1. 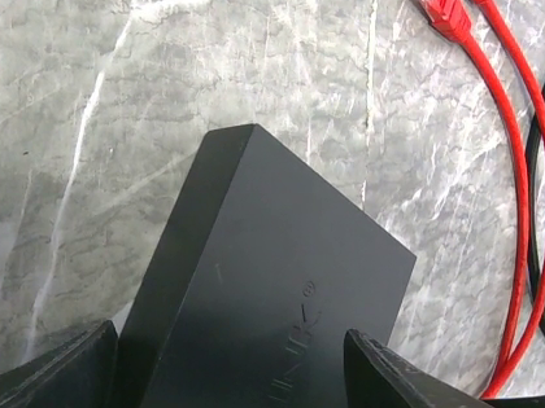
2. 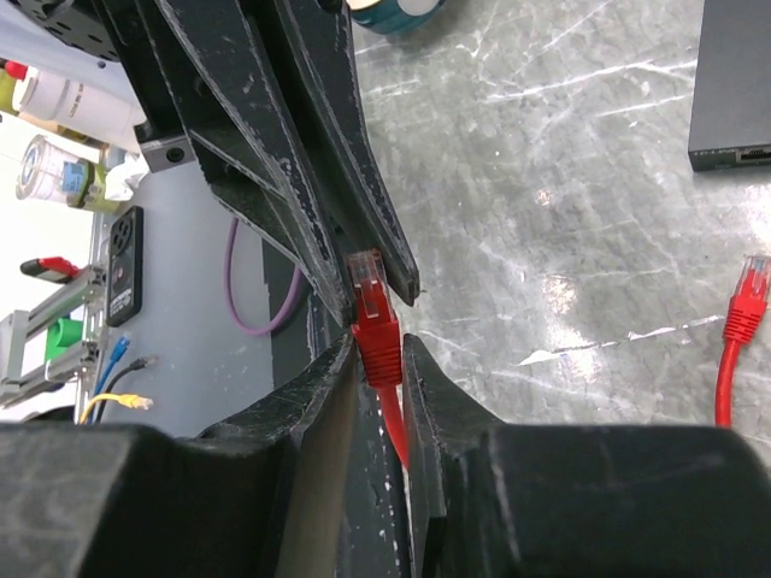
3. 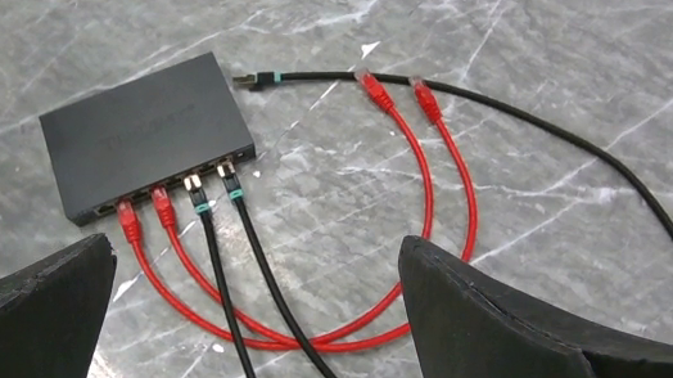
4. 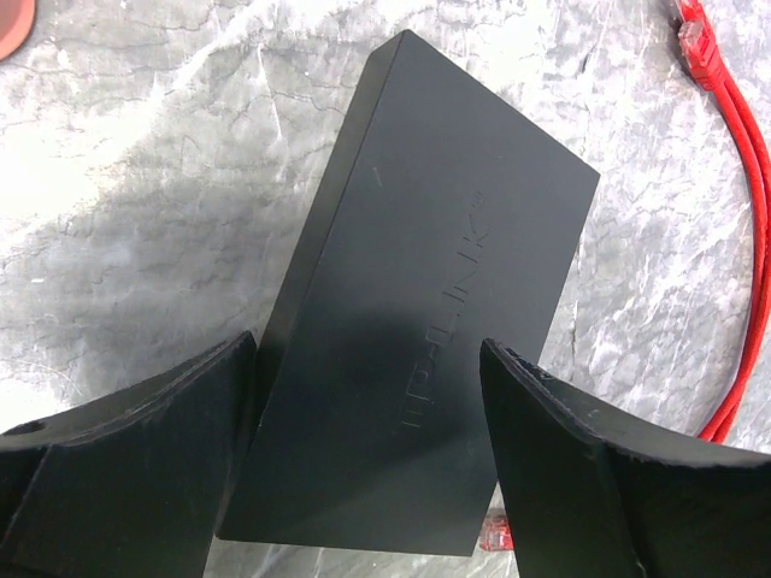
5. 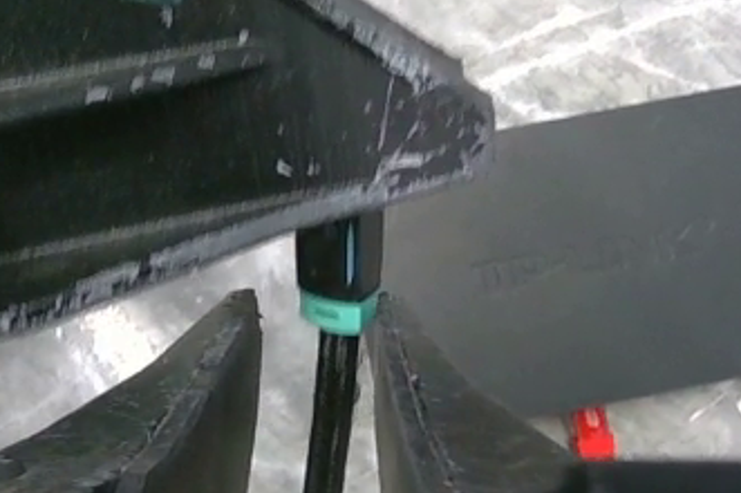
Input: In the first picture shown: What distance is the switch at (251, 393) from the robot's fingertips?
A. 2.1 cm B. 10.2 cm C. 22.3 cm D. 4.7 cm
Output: A.
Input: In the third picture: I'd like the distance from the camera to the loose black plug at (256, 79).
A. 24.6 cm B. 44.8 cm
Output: B.
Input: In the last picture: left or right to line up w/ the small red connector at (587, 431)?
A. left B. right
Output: B.
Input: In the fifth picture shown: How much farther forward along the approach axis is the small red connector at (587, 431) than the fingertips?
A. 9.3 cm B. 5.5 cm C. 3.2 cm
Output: B.
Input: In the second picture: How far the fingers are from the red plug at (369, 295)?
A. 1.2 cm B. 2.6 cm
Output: B.
